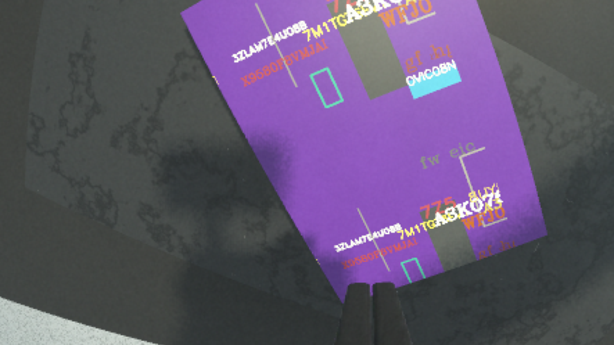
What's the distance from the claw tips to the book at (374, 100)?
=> From the end effector fingertips to the book at (374, 100) it is 12.2 cm.
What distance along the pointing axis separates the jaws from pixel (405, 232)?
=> Pixel (405, 232) lies ahead of the gripper tips, along the gripper axis, by 11.7 cm.
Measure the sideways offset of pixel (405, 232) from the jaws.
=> The arm's lateral step to align the jaws with pixel (405, 232) is 2.2 cm to the right.
